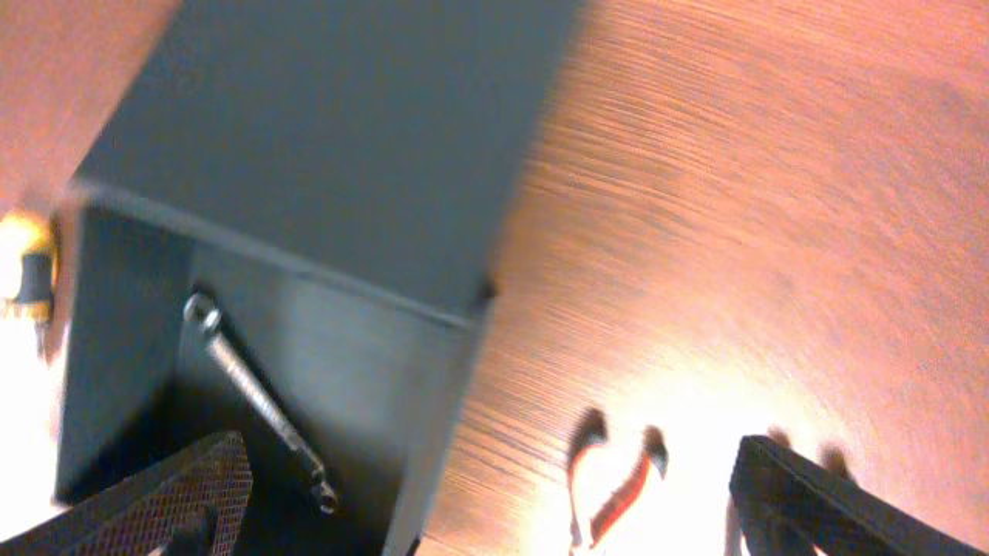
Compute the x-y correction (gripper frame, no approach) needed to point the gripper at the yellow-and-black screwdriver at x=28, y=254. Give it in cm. Move the gripper 30.4 cm to the left and 5.1 cm down.
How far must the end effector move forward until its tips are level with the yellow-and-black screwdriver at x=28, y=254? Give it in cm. About 22.8 cm, forward only.
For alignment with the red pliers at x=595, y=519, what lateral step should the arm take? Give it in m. Something like 0.063 m to the right.
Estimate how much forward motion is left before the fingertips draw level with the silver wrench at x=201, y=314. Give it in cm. 21.6 cm more.
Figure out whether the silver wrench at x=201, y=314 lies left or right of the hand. Left!
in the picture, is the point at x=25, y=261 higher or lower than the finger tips The point at x=25, y=261 is higher in the picture.
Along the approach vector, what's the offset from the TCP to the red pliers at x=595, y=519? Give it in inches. Close to 5.6 in.
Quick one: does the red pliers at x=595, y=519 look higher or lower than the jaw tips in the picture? In the picture, the red pliers at x=595, y=519 appears lower than the jaw tips.
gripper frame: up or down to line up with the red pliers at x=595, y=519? In the gripper's frame, pointing straight at the red pliers at x=595, y=519 requires the gripper to move down.
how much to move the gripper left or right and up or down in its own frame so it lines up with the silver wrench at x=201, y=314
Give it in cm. In gripper coordinates, pointing the fingers straight at the silver wrench at x=201, y=314 calls for a shift of 19.2 cm to the left and 8.8 cm down.
